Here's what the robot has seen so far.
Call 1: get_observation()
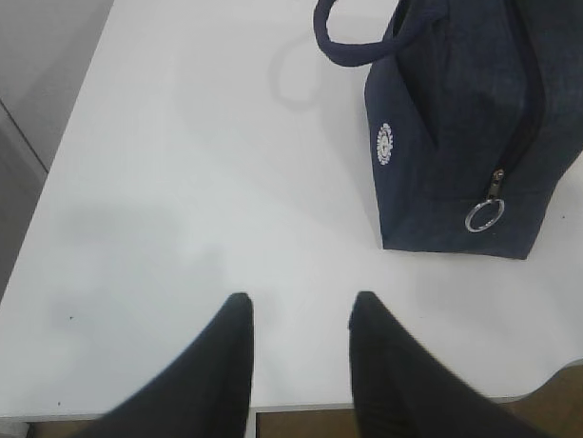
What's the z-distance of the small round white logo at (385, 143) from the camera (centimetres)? 39 cm.
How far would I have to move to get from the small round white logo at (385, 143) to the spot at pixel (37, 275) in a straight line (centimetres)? 30 cm.
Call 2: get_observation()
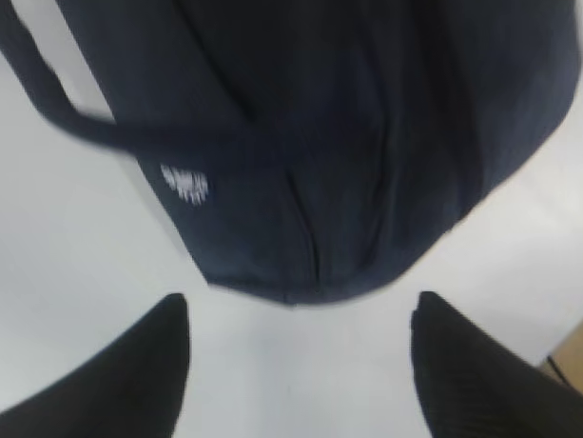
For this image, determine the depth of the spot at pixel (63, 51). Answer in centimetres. 27 cm.
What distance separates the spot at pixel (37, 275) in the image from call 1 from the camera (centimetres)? 38 cm.
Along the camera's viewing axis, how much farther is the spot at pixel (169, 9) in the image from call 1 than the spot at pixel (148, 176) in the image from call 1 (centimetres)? 15 cm.
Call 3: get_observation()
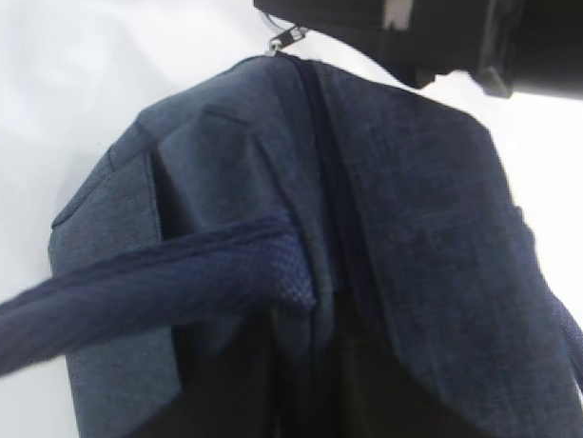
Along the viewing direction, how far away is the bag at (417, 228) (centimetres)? 10 cm.
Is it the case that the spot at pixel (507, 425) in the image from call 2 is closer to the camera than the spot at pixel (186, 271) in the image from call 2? Yes.
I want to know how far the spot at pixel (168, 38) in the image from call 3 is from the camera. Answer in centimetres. 27 cm.
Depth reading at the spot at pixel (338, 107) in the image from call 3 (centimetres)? 11 cm.
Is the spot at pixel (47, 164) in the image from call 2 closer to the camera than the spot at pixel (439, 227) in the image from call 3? No.
